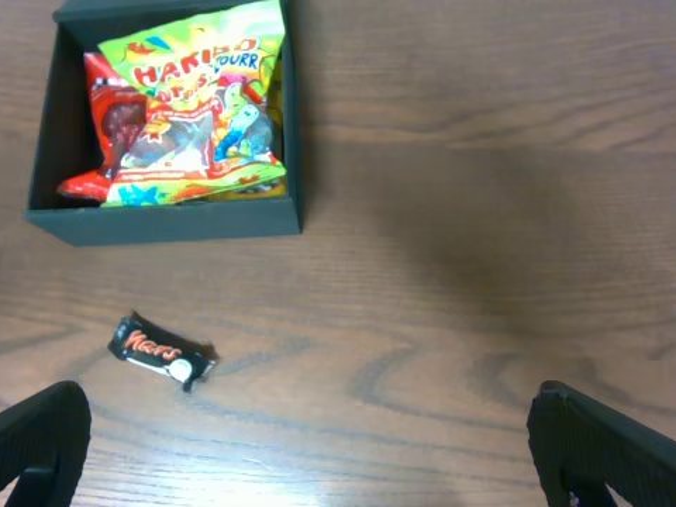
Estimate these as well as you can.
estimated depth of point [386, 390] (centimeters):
35.5
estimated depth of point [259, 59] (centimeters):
34.4
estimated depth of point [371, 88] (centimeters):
43.5
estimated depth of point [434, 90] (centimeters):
43.3
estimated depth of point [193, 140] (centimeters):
33.5
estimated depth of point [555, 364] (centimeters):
36.1
